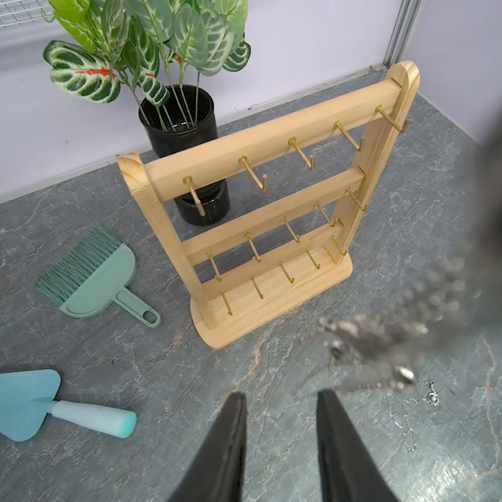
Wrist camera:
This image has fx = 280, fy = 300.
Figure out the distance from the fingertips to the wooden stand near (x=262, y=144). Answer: Something like 157 millimeters.
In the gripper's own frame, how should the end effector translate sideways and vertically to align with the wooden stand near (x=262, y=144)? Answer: Move the gripper 9 millimeters left and 59 millimeters up.
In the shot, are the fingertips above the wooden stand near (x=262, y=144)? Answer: No.
